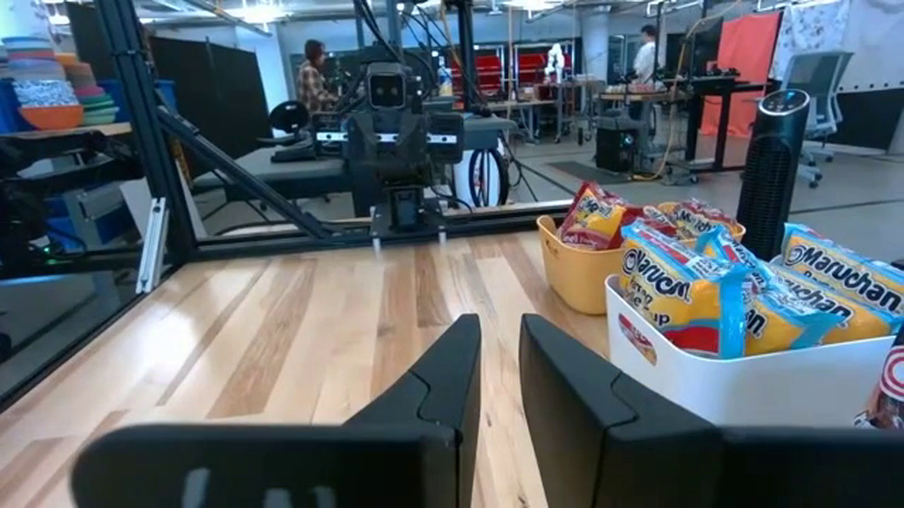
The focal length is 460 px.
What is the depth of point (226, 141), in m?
3.19
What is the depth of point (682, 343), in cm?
29.7
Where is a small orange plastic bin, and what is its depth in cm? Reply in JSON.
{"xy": [579, 268], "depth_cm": 47.2}
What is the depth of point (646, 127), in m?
4.33
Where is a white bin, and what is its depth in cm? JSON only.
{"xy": [805, 387], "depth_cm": 26.8}
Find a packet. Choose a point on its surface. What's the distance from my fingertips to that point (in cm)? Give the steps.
Where the fingertips would meet: pixel (501, 334), depth: about 10.9 cm
Packet: pixel (862, 277), depth: about 26.6 cm
Forward = object depth - fingertip depth = 26.6 - 10.9 = 15.7 cm
Right of the fingertips: about 22.8 cm
Down from the fingertips: about -0.7 cm
Total distance = sqrt(forward^2 + right^2 + down^2) = sqrt(15.7^2 + 22.8^2 + (-0.7)^2) = 27.7 cm
